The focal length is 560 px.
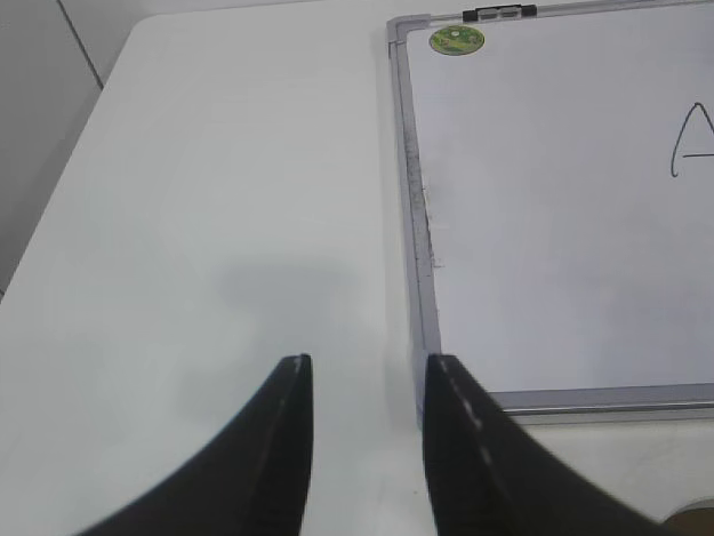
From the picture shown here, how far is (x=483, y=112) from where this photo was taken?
505 millimetres

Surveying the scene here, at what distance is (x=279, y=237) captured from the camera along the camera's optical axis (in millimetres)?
439

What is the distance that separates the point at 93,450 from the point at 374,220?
246mm

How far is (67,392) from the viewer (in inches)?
14.65

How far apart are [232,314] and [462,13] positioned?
42.8cm

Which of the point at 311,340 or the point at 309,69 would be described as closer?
the point at 311,340

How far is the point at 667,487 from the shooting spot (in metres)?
0.30

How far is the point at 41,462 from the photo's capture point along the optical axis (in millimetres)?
345

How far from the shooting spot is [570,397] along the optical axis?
1.094 feet

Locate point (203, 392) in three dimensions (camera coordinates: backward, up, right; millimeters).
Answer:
(-363, -79, -98)

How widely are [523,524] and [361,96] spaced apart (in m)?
0.52

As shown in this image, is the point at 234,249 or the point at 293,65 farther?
the point at 293,65

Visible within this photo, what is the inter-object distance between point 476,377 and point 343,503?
0.352 ft

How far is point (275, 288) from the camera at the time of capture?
16.10 inches

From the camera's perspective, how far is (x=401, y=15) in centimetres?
62.6

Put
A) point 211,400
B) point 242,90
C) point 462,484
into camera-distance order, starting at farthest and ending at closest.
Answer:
point 242,90
point 211,400
point 462,484

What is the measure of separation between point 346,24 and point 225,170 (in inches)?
9.93

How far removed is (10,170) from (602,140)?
2.180 feet

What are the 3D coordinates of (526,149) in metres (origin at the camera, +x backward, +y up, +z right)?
(-0.469, 0.100, 0.142)

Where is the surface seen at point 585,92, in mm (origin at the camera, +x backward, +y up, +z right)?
(-508, 160, 207)

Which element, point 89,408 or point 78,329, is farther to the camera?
point 78,329

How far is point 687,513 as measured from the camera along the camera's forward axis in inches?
11.66

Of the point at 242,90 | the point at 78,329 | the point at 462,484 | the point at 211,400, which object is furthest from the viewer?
the point at 242,90
